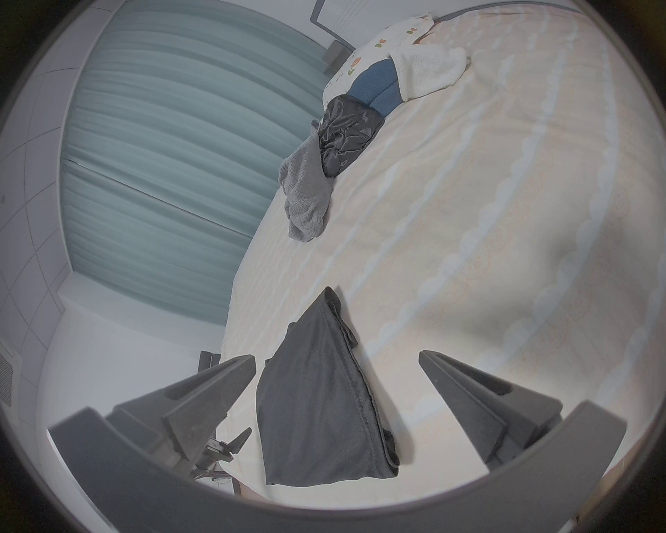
**Question:** Checking: how far is the surface at <203, 186> from the surface at <207, 285>?
[A] 0.808 m [B] 1.164 m [C] 0.561 m [D] 1.678 m
**Answer:** [B]

**Question:** Camera-to-surface at <344, 177> range?
[A] 0.203 m [B] 0.361 m [C] 0.641 m
**Answer:** [B]

**Question:** Please tell me the depth of the surface at <488, 226> as seen from the camera.
[A] 0.953 m [B] 0.473 m [C] 0.235 m [D] 0.116 m
**Answer:** [D]

**Question:** What's the depth to the surface at <207, 285>?
[A] 1.865 m [B] 0.435 m [C] 3.861 m [D] 0.901 m
**Answer:** [A]

**Question:** Can you see whether the surface at <203, 186> or the surface at <411, 167> is farther from the camera?
[A] the surface at <411, 167> [B] the surface at <203, 186>
**Answer:** [B]

